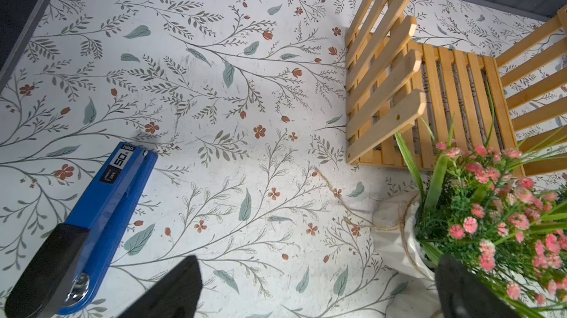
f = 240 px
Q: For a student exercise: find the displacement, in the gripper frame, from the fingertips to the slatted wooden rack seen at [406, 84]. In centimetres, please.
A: right: 8.0 cm; up: 2.6 cm; forward: 14.6 cm
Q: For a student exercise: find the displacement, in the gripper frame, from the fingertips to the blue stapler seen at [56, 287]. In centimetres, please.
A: left: 20.4 cm; down: 9.9 cm; forward: 5.3 cm
